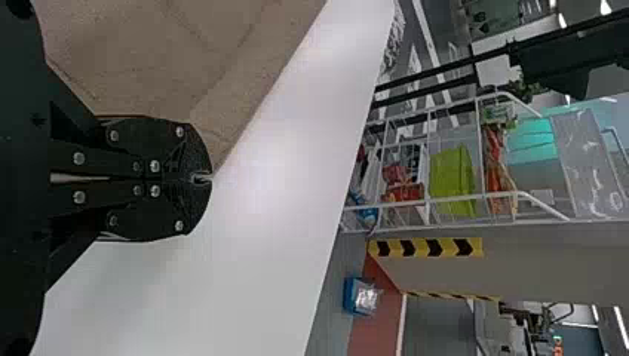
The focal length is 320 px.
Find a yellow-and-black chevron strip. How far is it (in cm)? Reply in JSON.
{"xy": [444, 246], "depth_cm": 220.2}
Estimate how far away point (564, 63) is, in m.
1.870
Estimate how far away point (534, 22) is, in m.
10.737
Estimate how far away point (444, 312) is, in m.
4.099
